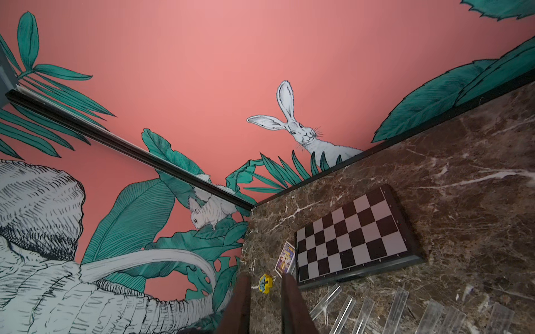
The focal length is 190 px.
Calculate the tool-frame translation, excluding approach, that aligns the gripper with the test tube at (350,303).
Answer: Right: 17.0 cm, then down: 30.1 cm.
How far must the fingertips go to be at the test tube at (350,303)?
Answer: 38.3 cm.
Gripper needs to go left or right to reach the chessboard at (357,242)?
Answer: Right.
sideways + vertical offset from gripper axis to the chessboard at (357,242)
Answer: Right: 18.9 cm, then down: 20.7 cm.
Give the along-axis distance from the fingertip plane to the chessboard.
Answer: 22.4 cm.
